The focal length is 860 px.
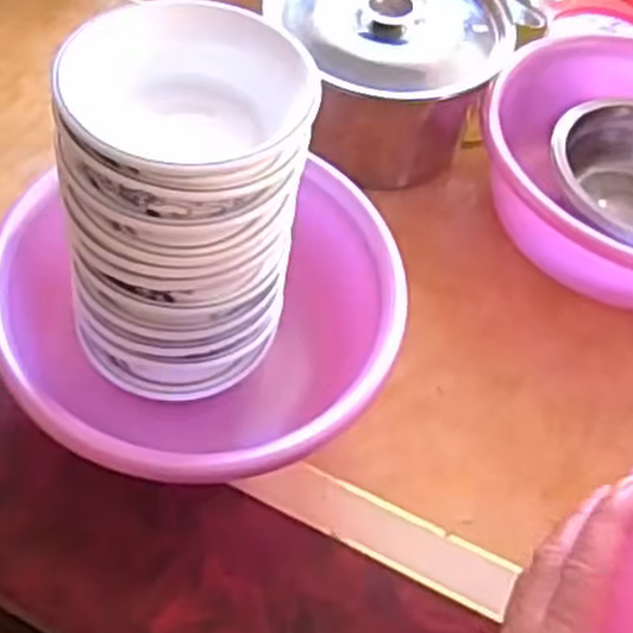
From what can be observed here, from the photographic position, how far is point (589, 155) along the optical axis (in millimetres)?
633

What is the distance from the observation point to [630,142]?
2.081ft

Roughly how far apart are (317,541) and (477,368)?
0.512ft

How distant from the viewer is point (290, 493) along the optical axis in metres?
0.50

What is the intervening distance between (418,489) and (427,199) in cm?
24.0

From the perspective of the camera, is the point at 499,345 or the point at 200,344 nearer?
the point at 200,344

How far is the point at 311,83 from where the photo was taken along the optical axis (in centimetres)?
37.5

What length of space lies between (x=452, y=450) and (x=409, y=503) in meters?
0.04

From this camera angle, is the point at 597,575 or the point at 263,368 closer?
the point at 597,575

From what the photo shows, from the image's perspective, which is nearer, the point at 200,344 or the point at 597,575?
the point at 597,575

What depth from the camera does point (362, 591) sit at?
0.48m

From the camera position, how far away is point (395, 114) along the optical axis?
60.2 centimetres

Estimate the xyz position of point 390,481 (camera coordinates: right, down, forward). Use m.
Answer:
(0.041, 0.090, 0.513)

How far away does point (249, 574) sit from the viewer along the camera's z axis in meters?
0.47

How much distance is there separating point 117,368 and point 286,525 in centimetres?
12.4

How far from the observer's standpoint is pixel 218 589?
1.527 feet

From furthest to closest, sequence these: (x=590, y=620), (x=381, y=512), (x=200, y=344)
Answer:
1. (x=381, y=512)
2. (x=200, y=344)
3. (x=590, y=620)

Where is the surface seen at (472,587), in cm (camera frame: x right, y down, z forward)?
(7.9, 13.7, 48.2)

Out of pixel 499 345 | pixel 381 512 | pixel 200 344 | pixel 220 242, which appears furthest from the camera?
pixel 499 345

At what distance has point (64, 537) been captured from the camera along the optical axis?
476 millimetres

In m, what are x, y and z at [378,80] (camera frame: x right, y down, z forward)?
(0.045, -0.169, 0.605)

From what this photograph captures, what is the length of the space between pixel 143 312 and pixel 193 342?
1.18 inches

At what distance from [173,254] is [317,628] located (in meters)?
0.21
